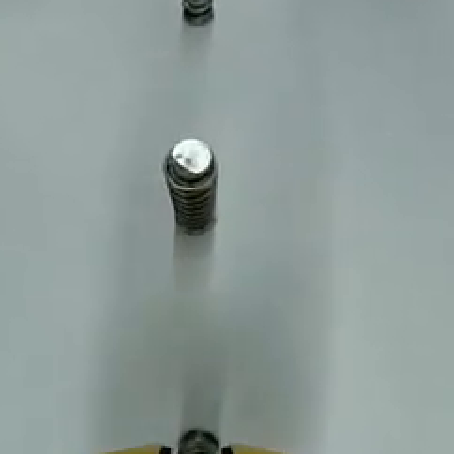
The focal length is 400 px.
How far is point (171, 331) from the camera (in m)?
0.157
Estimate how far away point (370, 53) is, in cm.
17.3
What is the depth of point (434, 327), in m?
0.152
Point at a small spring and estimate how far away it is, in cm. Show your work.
Location: (192, 173)
Opposite edges: (167, 186), (216, 186)
Apparent size = 216 − 167 = 49 px
Actual size ≈ 1.4 cm
Depth = focal length × actual size / apparent size = 400 × 1.4 / 49 = 11.4 cm
